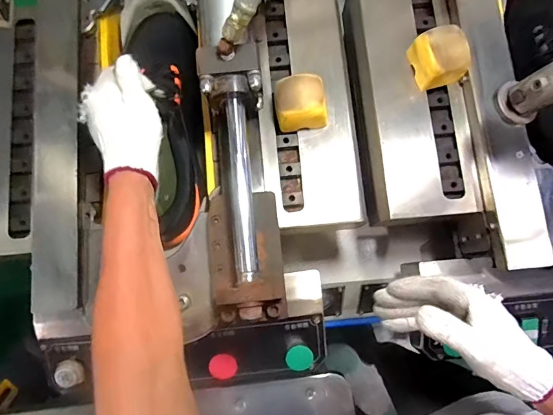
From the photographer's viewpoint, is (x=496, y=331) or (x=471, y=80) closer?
(x=496, y=331)

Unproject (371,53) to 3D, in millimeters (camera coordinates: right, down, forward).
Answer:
(133, -216, 543)

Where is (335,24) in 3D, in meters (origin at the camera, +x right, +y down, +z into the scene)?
(0.084, -0.259, 0.548)

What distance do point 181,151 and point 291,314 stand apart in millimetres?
277

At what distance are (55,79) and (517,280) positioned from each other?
27.93 inches

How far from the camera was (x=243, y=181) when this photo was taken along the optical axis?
0.426 metres

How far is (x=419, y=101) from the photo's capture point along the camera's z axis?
0.525 meters

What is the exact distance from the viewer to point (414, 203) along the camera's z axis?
19.59 inches

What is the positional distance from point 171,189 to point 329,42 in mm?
299

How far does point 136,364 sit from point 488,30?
0.583m

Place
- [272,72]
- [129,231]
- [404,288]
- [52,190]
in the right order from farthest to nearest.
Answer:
[272,72] > [52,190] > [404,288] > [129,231]

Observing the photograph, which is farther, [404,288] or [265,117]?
[265,117]

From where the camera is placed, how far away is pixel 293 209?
505 millimetres

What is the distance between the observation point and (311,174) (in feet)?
1.681

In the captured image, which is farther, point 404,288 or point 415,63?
point 415,63

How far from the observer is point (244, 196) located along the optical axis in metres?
0.425

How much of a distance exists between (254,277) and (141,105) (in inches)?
8.63

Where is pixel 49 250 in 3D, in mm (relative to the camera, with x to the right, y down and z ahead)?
(-275, 52, 468)

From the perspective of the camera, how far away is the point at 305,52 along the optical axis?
540mm

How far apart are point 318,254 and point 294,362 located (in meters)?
0.221

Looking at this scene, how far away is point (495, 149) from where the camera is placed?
49.2 cm

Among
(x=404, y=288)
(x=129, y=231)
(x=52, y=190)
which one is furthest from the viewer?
(x=52, y=190)

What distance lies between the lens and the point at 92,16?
0.536 m
